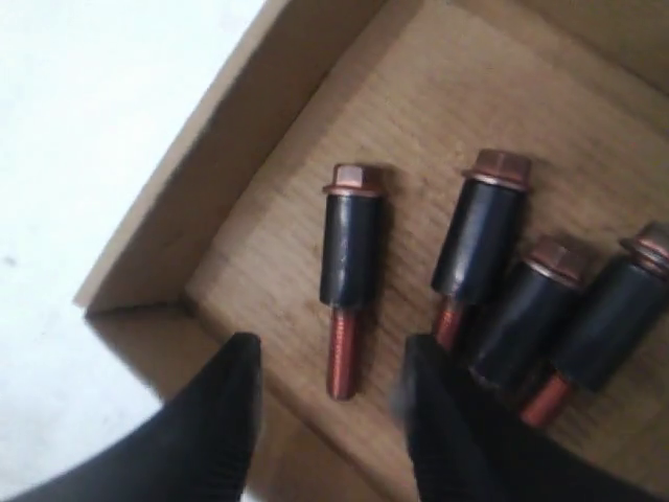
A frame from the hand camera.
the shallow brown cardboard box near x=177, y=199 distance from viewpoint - 6.0 in.
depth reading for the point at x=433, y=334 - 6.4 in.
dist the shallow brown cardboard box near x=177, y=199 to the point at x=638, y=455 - 6.2 in.
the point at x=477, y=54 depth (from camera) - 6.4 in.
